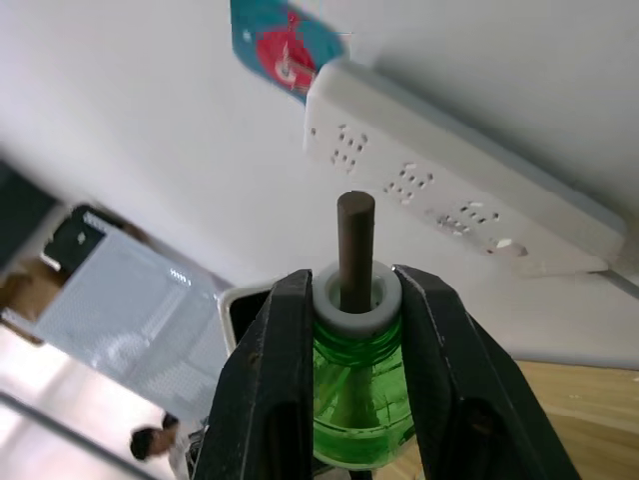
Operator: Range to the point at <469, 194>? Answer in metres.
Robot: 0.213 metres.
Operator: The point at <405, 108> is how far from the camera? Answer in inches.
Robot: 7.8 inches.
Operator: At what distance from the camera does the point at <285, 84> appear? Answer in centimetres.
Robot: 25.0 centimetres.
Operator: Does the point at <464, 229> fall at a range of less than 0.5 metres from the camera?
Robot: Yep.
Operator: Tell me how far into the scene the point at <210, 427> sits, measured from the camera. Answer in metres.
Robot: 0.060 metres.
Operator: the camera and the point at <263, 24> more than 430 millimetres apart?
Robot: Nope.
